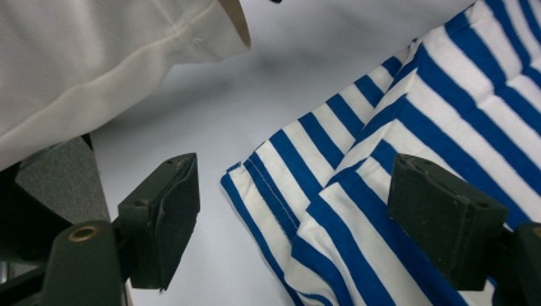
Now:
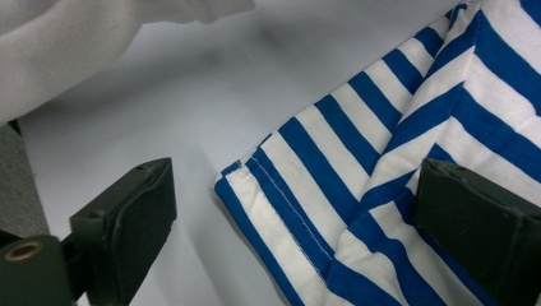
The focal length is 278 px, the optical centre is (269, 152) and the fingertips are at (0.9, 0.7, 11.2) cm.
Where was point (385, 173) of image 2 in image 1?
[343, 165]
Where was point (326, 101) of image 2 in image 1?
[307, 117]
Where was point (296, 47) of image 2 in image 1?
[288, 76]
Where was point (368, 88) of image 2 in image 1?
[341, 106]
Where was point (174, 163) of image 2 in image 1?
[198, 159]
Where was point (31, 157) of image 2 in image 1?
[97, 159]
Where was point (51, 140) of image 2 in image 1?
[112, 148]
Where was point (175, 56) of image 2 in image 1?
[198, 85]
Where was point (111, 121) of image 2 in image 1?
[153, 134]
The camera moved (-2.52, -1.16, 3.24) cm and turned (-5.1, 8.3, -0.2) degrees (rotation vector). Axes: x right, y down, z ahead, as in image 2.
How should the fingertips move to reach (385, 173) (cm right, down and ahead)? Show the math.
In image 1: (343, 165)
Lens distortion: small
With the camera's turn undone = (343, 165) rotated by (5.1, -8.3, 0.2) degrees = (301, 140)
Disparity in x = 301 - 385 = -84 px
Pixels from centre = 301 - 269 = 32 px
Depth = (focal length * move right - pixels from centre * move ahead) / disparity = (278 * (-2.52) - 32 * 3.24) / (-84) = (-700.56 - 103.68) / (-84) = -804.24 / (-84) = 9.6 cm
Right of the camera = (x - centre x) * depth / focal length = (385 - 269) * 9.6 / 278 = 4.0 cm
Down from the camera = (y - centre y) * depth / focal length = (173 - 152) * 9.6 / 278 = 0.7 cm
Offset = (right, down, depth) - fingertips = (4.0, 0.7, 9.6) - (0.9, 0.7, 11.2) = (3.1, 0.0, -1.6) cm
Between the fingers? maybe
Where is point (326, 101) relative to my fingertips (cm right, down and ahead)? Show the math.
In image 1: (307, 117)
Lens distortion: small
With the camera's turn undone = (307, 117) rotated by (5.1, -8.3, 0.2) degrees = (267, 92)
Disparity in x = 267 - 326 = -59 px
Pixels from centre = 267 - 269 = -2 px
Depth = (focal length * move right - pixels from centre * move ahead) / disparity = (278 * (-2.52) - (-2) * 3.24) / (-59) = (-700.56 - (-6.48)) / (-59) = -694.08 / (-59) = 11.8 cm
Right of the camera = (x - centre x) * depth / focal length = (326 - 269) * 11.8 / 278 = 2.4 cm
Down from the camera = (y - centre y) * depth / focal length = (101 - 152) * 11.8 / 278 = -2.2 cm
Offset = (right, down, depth) - fingertips = (2.4, -2.2, 11.8) - (0.9, 0.7, 11.2) = (1.5, -2.9, 0.6) cm
Between the fingers? no
